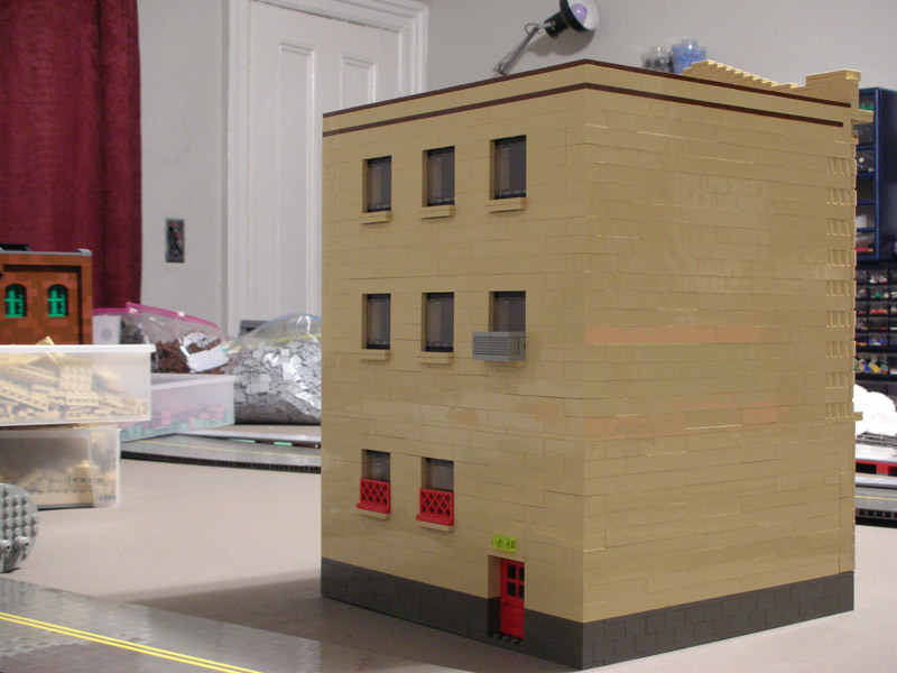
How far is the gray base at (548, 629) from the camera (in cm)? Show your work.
Edges: (324, 596), (852, 609)
Physical size ≈ 35.4 cm
Size in pixels = √((852 − 324)² + (609 − 596)²) = 528 px
Focal length ≈ 1370 px
Depth = focal length × physical size / size in pixels = 1370 × 35.4 / 528 = 91.9 cm
